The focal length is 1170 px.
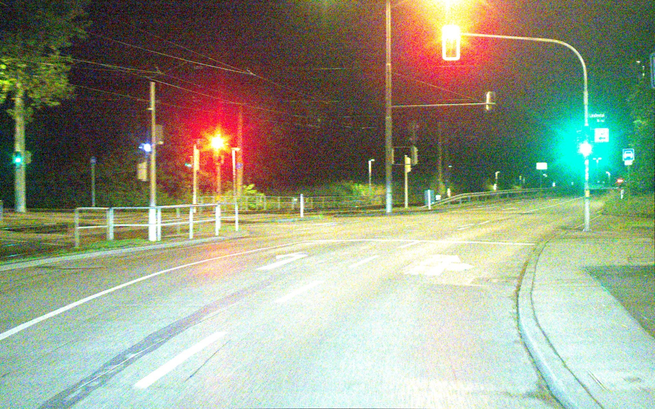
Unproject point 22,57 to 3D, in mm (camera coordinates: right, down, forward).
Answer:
(-12037, -5650, 46426)

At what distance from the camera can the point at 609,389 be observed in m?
8.33

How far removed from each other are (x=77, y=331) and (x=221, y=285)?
17.4 ft

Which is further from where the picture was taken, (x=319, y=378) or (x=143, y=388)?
(x=319, y=378)

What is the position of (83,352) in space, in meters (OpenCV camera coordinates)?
(-2.17, 1.36, 10.48)

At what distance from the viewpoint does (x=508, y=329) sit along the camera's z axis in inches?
492

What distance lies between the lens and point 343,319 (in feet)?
43.2

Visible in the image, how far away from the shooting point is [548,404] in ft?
27.3

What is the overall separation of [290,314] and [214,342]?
253 centimetres

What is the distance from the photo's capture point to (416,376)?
30.8ft

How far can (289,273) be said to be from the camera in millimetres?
19339

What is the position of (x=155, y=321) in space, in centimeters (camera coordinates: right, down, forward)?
(-185, 131, 1270)

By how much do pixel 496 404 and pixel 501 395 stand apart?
0.39m

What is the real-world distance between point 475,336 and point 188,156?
5920 cm

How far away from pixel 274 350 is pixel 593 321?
3.62 m

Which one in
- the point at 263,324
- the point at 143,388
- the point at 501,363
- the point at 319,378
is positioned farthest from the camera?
the point at 263,324

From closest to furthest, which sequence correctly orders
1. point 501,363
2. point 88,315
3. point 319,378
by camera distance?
point 319,378 < point 501,363 < point 88,315

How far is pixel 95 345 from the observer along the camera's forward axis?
35.6 ft

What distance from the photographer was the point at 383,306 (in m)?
14.5

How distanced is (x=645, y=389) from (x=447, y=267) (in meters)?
12.5

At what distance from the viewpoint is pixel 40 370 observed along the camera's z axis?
949 centimetres

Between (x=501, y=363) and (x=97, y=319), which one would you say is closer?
(x=501, y=363)

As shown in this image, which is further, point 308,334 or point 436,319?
point 436,319
